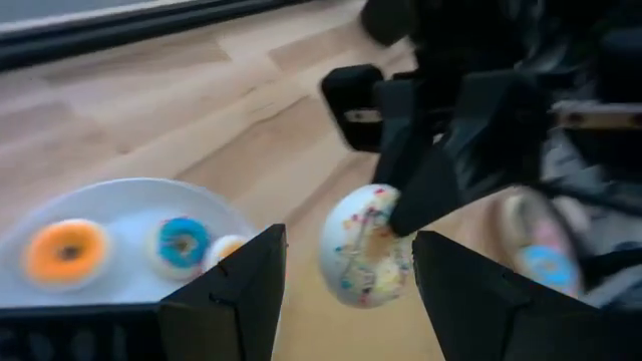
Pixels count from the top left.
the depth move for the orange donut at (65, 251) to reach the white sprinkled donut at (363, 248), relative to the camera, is closer
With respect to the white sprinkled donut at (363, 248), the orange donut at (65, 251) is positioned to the left in the frame.
